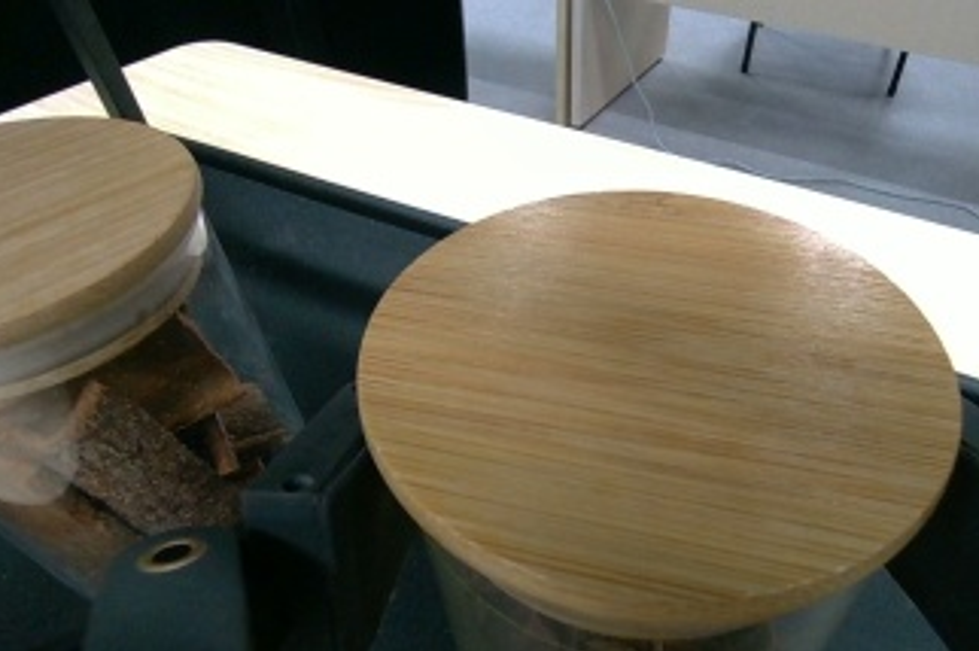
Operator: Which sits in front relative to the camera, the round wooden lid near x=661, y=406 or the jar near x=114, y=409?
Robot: the round wooden lid
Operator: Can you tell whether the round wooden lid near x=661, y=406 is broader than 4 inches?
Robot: nope
